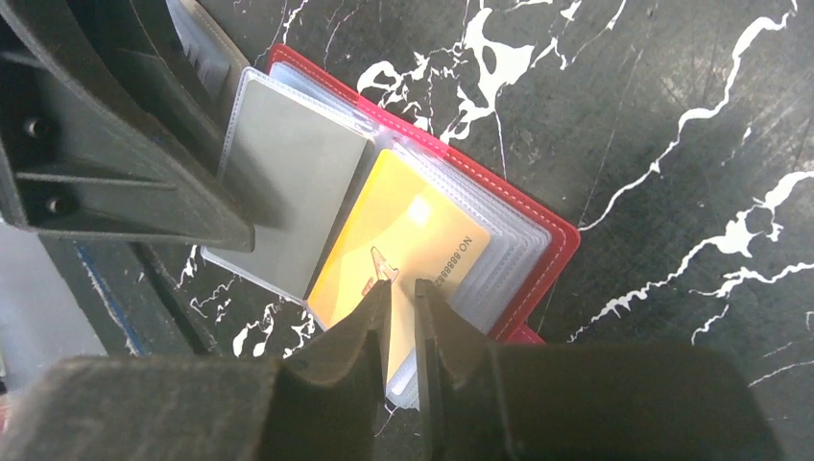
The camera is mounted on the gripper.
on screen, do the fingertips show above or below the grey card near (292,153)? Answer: Below.
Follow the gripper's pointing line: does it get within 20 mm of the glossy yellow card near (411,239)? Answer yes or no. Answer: Yes.
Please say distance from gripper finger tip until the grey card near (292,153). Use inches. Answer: 2.7 in.
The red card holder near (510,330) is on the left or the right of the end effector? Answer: Right.
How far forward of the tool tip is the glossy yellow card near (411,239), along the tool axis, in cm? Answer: 1.6 cm.
